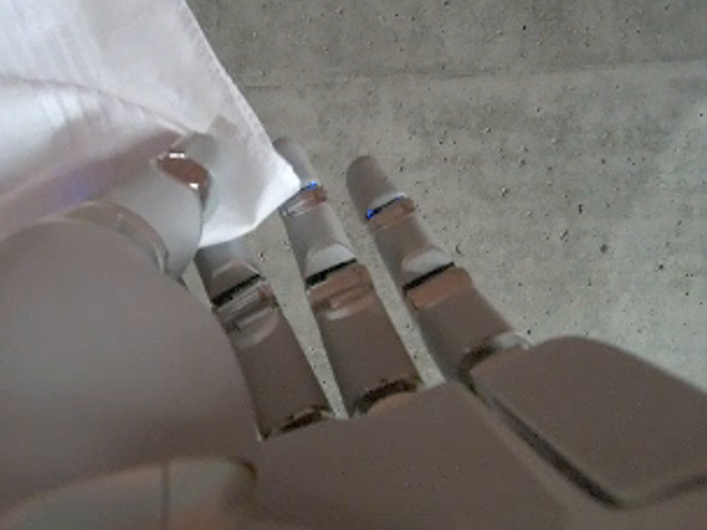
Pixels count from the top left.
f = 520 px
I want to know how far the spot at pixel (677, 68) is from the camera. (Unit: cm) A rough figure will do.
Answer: Close to 81 centimeters.
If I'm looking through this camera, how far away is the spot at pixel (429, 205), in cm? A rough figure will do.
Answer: 76 centimeters or so.
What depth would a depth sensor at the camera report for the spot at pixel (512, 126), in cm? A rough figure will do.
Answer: About 78 centimeters from the camera.
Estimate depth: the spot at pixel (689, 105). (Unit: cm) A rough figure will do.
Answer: The depth is 81 centimeters.
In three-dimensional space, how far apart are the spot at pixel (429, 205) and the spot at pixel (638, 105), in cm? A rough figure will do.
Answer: 29 centimeters
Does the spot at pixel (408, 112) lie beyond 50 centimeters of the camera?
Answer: yes
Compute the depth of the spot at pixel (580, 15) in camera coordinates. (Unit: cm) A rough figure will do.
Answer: About 80 centimeters.
